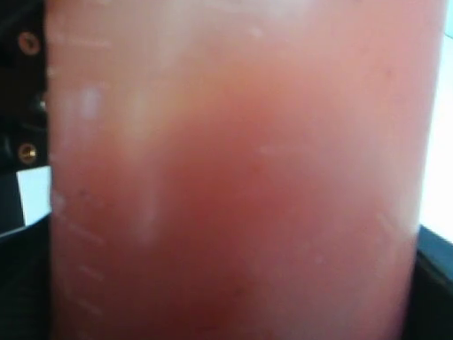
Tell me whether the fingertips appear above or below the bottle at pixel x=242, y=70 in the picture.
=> Below.
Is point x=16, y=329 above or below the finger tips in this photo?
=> Below.
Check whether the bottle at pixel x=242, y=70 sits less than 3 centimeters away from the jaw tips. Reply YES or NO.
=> NO.
